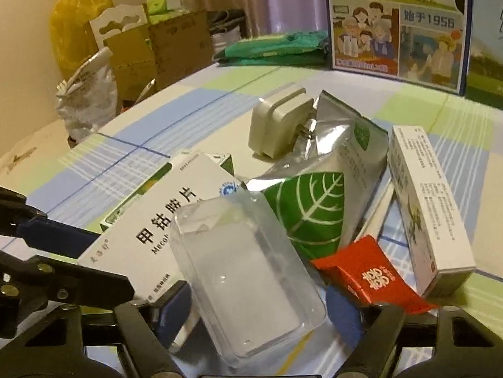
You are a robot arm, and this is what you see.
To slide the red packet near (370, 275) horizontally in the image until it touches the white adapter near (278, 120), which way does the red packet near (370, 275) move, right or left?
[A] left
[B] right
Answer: A
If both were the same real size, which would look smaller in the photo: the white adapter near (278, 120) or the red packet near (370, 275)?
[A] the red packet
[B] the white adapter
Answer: B
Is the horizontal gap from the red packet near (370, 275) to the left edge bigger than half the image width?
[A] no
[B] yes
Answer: B
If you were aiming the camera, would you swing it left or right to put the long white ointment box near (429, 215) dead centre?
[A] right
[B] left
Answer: A
